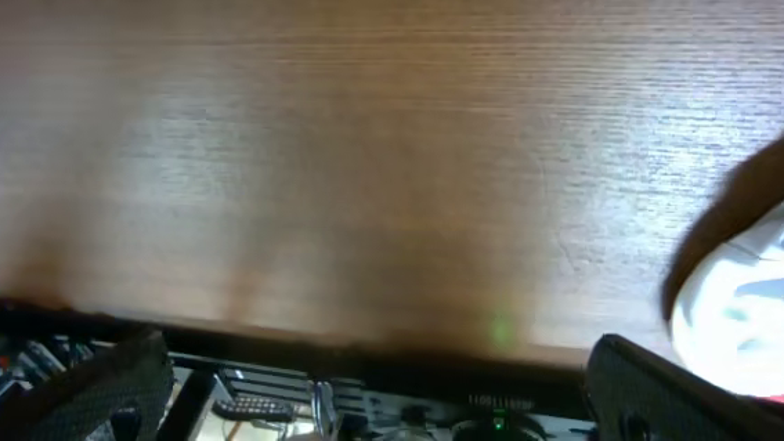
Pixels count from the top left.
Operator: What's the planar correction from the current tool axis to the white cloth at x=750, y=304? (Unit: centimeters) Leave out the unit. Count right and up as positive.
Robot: (17.5, -6.5)
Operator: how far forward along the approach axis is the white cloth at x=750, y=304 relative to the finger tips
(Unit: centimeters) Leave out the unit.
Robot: 9.8
